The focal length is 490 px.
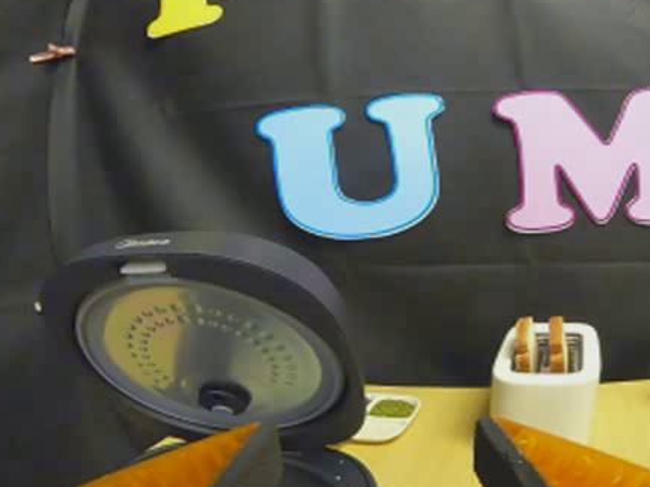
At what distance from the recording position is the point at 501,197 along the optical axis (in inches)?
31.14

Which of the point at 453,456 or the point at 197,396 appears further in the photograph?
the point at 453,456

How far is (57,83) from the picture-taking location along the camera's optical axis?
0.973 m

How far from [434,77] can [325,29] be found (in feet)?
0.783

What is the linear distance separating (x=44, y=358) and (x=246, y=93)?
0.815 m

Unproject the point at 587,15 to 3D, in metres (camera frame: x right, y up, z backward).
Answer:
(0.473, 0.482, -0.692)

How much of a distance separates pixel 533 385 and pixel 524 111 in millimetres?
530

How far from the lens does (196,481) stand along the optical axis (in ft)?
0.350

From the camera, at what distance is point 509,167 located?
2.554ft

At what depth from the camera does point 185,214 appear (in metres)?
0.913

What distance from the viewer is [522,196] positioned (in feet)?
2.552

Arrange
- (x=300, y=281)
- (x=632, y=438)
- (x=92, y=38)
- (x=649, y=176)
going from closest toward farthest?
(x=300, y=281)
(x=632, y=438)
(x=649, y=176)
(x=92, y=38)

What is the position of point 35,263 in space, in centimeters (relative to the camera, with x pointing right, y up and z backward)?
(-67.1, -5.3, -96.1)

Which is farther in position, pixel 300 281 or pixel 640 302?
pixel 640 302

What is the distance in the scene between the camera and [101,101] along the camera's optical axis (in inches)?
37.61

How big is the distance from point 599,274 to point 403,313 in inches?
14.67

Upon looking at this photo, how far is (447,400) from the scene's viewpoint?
30.92 inches

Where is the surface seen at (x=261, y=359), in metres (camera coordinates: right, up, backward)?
(-0.050, -0.102, -0.357)

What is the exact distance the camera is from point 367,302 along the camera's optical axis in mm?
883

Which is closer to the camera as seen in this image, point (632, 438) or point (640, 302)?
point (632, 438)

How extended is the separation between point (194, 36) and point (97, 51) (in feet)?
0.894

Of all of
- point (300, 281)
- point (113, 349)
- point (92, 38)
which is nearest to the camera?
point (300, 281)

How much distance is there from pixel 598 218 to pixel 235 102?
722 millimetres
